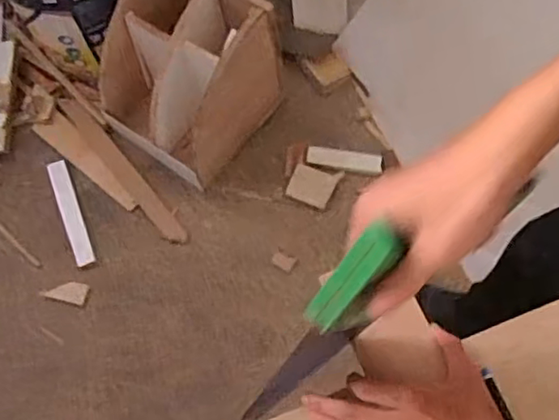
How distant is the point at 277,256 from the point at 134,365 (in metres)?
0.388

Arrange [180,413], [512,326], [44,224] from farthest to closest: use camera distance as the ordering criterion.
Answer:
[44,224] > [180,413] > [512,326]

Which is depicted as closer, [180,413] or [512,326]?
[512,326]

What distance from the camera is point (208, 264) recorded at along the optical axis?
4.491ft

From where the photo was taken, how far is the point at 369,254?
0.361 meters

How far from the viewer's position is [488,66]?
4.988 feet

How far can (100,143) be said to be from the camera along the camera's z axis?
1497 millimetres

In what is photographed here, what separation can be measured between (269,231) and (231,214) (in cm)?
9.7

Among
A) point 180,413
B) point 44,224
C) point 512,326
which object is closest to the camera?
point 512,326

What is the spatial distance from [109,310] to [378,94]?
81.0 centimetres

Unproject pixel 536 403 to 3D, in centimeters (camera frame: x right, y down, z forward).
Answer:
(22.3, 16.8, 51.9)

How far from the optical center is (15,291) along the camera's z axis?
54.15 inches

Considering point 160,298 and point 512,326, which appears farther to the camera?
point 160,298

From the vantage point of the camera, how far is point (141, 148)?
4.940 ft

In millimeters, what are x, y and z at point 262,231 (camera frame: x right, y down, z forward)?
(-38, 51, 1390)

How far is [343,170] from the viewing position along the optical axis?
1.447 m

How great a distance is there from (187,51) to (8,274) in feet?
2.107

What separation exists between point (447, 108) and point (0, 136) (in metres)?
1.050

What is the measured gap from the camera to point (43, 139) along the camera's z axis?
1.471 metres

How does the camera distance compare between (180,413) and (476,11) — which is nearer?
(180,413)

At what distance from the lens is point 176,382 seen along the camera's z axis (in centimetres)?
128.4

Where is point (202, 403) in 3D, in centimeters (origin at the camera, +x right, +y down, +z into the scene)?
(-15.9, 40.3, 125.5)

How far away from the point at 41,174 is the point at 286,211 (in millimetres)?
565
